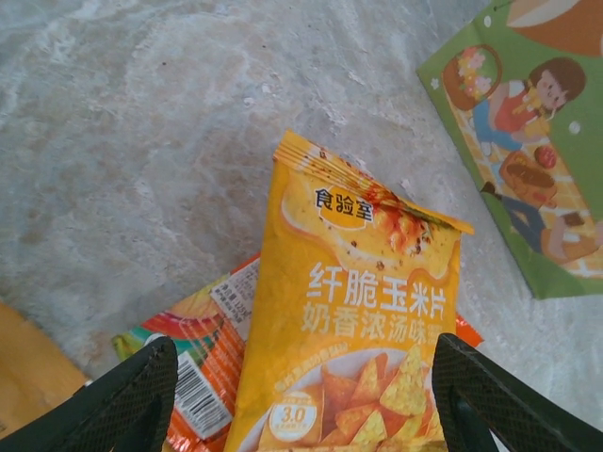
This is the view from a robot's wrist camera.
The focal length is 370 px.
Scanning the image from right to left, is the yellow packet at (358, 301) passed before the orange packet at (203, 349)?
yes
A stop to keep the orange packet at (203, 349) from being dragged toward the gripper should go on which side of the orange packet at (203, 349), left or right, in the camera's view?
right
